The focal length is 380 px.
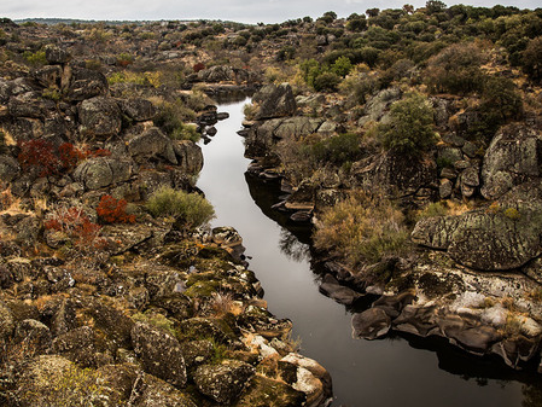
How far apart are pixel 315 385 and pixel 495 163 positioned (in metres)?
18.6

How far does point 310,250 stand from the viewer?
28.6 m

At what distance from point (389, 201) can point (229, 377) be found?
1881 centimetres

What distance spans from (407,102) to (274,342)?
20.7 metres

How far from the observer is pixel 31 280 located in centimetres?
1492

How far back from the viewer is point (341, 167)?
107ft

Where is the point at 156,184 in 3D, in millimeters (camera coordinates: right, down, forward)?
(-9106, -1539, 29439)

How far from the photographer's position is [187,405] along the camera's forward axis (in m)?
10.7

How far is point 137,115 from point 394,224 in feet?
79.6

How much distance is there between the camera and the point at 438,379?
695 inches

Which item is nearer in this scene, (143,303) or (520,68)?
(143,303)

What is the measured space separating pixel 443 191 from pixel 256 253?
13.7m

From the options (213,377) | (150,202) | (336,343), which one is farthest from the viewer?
(150,202)

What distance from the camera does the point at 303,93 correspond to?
5349 cm

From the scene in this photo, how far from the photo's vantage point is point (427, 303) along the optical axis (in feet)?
67.0

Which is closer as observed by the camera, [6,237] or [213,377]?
[213,377]

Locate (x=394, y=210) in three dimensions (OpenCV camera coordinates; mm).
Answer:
(8297, 469, 26397)

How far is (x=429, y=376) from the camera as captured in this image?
58.4 feet

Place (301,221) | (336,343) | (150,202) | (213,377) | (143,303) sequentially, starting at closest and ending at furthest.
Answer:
1. (213,377)
2. (143,303)
3. (336,343)
4. (150,202)
5. (301,221)

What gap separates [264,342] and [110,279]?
7830 mm

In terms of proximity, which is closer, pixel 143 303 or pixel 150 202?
pixel 143 303

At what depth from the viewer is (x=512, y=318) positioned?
18.4 m

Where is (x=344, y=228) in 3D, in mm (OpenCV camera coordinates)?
(4963, 1707, 26288)
